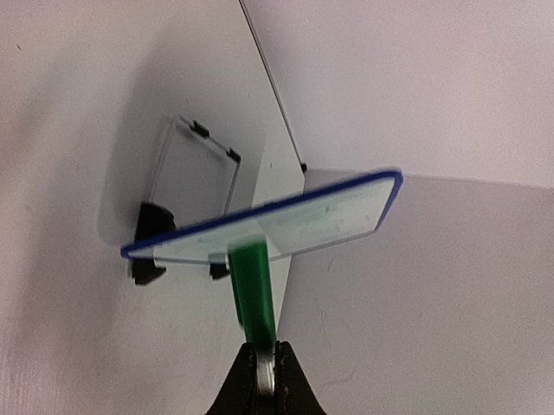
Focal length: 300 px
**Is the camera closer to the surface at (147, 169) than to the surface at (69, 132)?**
no

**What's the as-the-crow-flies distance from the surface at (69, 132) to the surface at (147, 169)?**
9.4 centimetres

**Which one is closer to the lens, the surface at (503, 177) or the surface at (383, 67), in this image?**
the surface at (383, 67)

